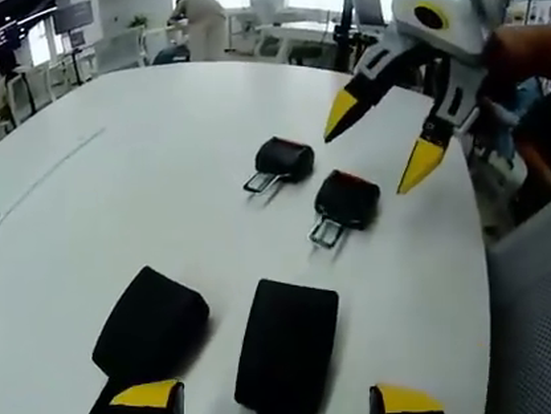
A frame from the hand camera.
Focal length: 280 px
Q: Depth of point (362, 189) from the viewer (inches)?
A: About 9.4 in.
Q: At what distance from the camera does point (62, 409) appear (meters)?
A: Depth: 0.114 m.
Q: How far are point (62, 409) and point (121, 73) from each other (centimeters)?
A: Approximately 92.9 cm.
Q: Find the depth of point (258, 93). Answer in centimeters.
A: Somewhere near 48.7 cm.
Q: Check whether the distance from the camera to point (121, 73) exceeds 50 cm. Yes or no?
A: Yes.
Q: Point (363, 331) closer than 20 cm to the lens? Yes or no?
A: Yes.
